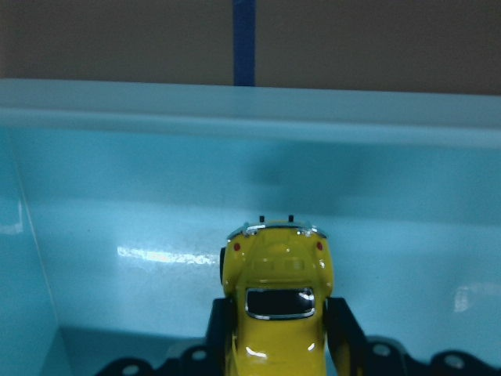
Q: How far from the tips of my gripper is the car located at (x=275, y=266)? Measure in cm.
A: 3.2
